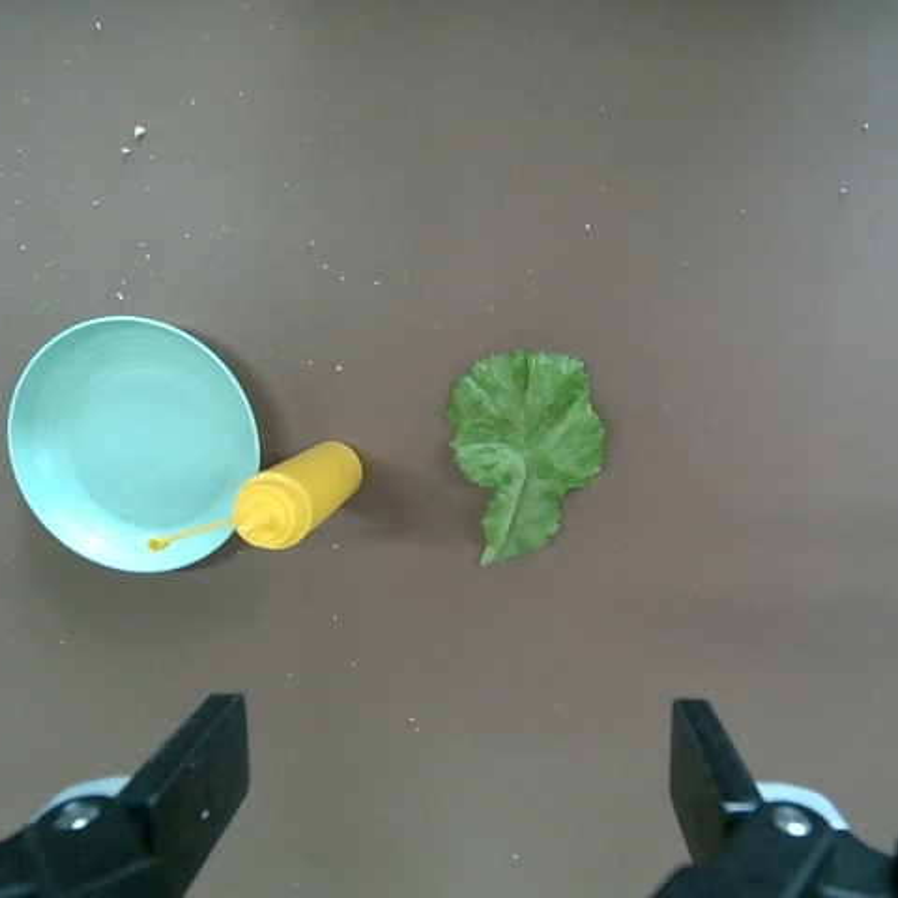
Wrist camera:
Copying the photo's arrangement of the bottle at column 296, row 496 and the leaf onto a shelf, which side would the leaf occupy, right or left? Right
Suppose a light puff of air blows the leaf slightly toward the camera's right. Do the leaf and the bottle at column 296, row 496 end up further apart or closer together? Further apart
